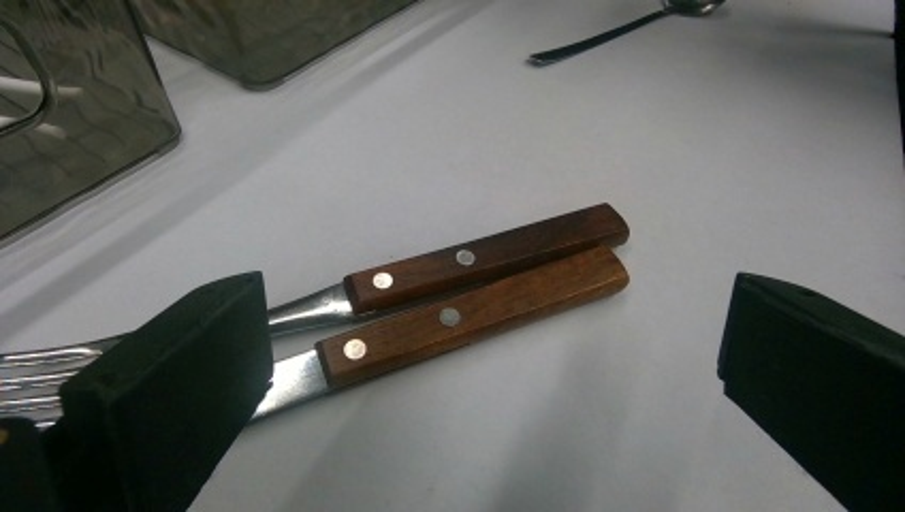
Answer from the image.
(1) What gripper opening do I need for the wooden handle at column 438, row 327? Answer in cm.
Solution: 1.4 cm
(2) How long is the wooden handle at column 438, row 327 at its longest point? Answer in cm.
Solution: 9.8 cm
(3) Range to the blade at column 297, row 382? Answer in cm.
Solution: 12.2 cm
